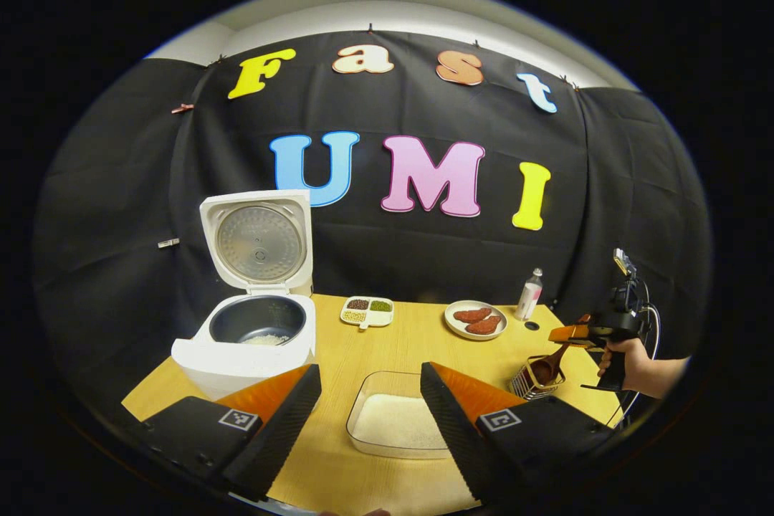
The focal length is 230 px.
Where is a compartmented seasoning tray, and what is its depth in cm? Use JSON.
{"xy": [368, 310], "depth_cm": 70.4}
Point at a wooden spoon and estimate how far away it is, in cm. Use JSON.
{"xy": [546, 366], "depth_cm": 29.6}
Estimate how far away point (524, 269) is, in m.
0.778
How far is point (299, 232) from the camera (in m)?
0.449
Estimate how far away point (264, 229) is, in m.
0.438
